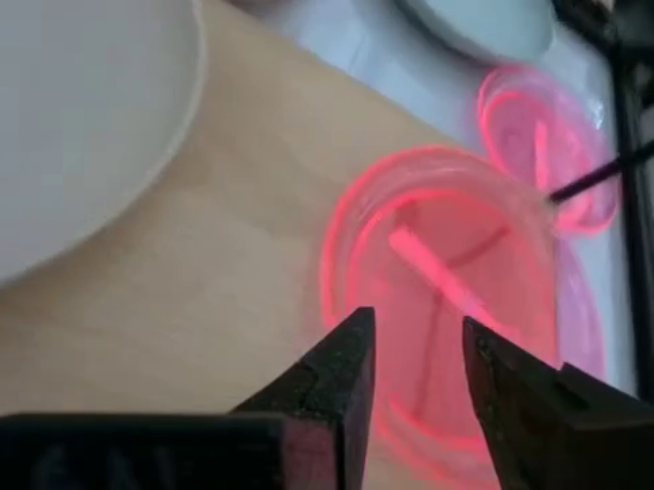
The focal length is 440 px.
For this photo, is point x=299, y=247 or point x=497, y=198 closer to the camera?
Point x=299, y=247 is the nearer one.
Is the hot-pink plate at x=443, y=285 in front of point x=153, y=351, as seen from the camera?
no
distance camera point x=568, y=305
I'd say 22.0 centimetres.
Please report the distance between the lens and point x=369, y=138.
Somewhere near 22.1 centimetres.
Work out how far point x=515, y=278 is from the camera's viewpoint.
21.9 centimetres from the camera.
